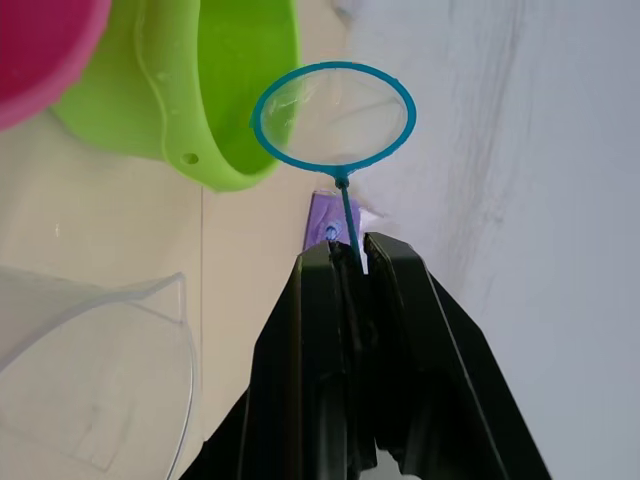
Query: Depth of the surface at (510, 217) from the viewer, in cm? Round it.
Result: approx. 65 centimetres
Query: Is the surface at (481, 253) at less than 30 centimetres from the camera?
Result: no
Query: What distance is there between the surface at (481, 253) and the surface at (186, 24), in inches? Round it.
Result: approx. 26 inches
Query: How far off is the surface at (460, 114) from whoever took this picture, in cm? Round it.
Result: approx. 65 centimetres
